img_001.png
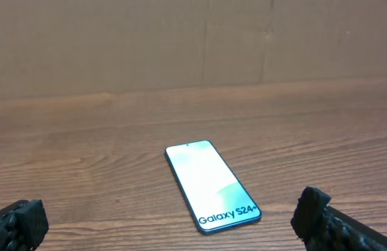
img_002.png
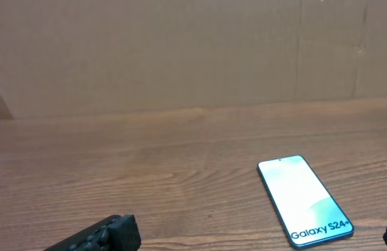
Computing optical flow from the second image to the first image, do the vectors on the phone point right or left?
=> left
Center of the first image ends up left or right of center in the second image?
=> right
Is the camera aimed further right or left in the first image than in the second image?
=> right
